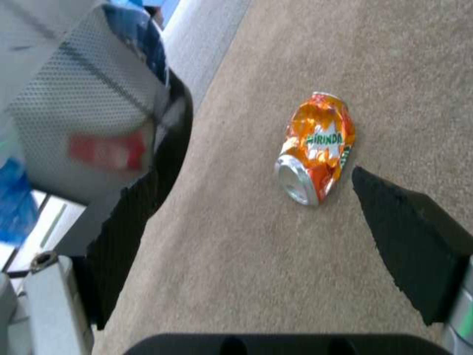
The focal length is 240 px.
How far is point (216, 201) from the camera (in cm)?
46.9
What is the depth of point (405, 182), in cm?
23.6
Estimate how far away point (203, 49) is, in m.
1.058
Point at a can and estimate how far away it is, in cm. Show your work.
Pixel: (320, 133)
Endpoints: (285, 136), (346, 161)
Apparent span = sqrt((346 - 285)**2 + (161 - 136)**2) = 66 px
Physical span ~ 8.6 cm
Depth = focal length * physical span / apparent span = 240 * 8.6 / 66 = 31.3 cm
